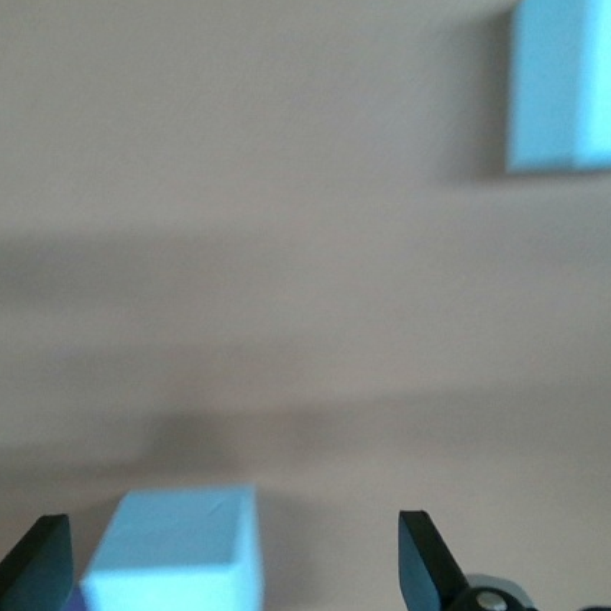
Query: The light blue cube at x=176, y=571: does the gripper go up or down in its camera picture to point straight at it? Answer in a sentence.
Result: To be aimed dead at the light blue cube at x=176, y=571, I should move in my camera view down.
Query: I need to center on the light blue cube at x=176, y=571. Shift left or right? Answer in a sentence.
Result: Measured against the claw, the light blue cube at x=176, y=571 lies left.
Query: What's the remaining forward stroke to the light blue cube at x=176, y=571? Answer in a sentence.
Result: Projected onto the approach axis, the distance from the fingertips to the light blue cube at x=176, y=571 comes to 4.2cm.
